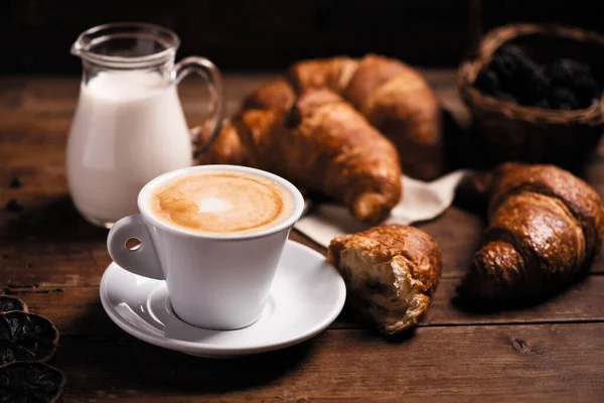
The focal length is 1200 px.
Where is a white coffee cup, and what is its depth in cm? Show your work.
Position in the image: (205, 258)
Edges: (109, 236), (274, 274)
Span in pixels = √((274 - 109)² + (274 - 236)²) = 169 px
Actual span ≈ 9.5 cm
Distance = focal length · actual span / span in pixels = 1200 · 9.5 / 169 = 67.5 cm
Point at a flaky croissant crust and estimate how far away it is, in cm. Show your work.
Position in the image: (374, 101)
Edges: (288, 71), (441, 131)
Span in pixels = √((441 - 288)² + (131 - 71)²) = 164 px
Actual span ≈ 12.8 cm
Distance = focal length · actual span / span in pixels = 1200 · 12.8 / 164 = 93.7 cm
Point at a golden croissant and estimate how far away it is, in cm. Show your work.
Position in the image: (318, 151)
Edges: (225, 125), (399, 177)
Span in pixels = √((399 - 225)² + (177 - 125)²) = 182 px
Actual span ≈ 13.1 cm
Distance = focal length · actual span / span in pixels = 1200 · 13.1 / 182 = 86.4 cm
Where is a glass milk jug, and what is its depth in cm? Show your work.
Position in the image: (131, 116)
Edges: (99, 225), (155, 25)
Span in pixels = √((155 - 99)² + (225 - 25)²) = 208 px
Actual span ≈ 13.7 cm
Distance = focal length · actual span / span in pixels = 1200 · 13.7 / 208 = 79.0 cm
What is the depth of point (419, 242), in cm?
72.5
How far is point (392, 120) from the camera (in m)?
0.919
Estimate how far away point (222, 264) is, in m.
0.657
